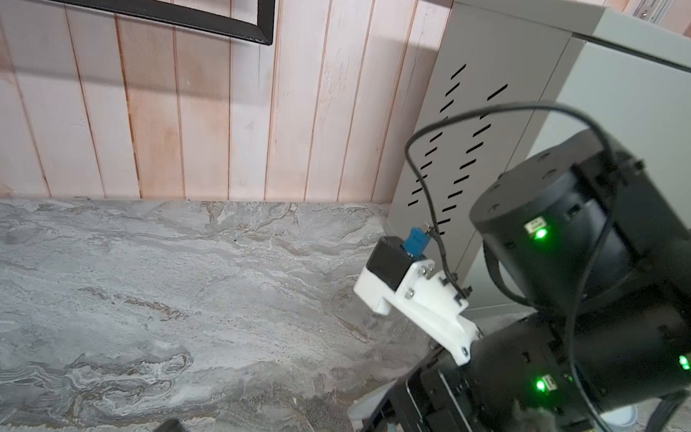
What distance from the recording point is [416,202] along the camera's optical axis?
0.521 metres

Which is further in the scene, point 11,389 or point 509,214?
point 11,389

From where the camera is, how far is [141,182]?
56.6 centimetres

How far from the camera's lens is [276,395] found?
32.9cm

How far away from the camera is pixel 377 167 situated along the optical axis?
70.1 centimetres

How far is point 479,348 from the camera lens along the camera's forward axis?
0.665 ft

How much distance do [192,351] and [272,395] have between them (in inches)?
3.83

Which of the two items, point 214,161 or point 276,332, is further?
point 214,161

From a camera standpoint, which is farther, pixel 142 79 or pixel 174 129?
pixel 174 129

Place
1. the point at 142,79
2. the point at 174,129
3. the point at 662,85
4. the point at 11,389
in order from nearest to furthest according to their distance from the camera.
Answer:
1. the point at 11,389
2. the point at 662,85
3. the point at 142,79
4. the point at 174,129

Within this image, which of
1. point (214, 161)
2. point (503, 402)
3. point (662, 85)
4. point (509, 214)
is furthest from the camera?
point (214, 161)

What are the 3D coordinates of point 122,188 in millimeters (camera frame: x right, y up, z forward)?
(-360, 40, 560)

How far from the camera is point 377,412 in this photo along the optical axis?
0.684 feet

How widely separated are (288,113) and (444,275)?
0.440m

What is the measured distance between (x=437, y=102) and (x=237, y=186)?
0.368m

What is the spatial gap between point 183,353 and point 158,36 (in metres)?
0.397

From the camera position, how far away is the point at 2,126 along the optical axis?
0.474 m

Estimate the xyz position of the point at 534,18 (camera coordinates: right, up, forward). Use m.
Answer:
(0.181, 0.175, 0.332)

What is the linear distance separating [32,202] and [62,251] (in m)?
0.121

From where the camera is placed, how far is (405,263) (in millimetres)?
225

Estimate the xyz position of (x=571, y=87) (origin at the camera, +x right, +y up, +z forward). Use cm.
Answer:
(20.3, 10.7, 30.8)

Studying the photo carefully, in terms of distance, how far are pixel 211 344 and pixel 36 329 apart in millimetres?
167

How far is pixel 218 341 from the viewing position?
36.6cm
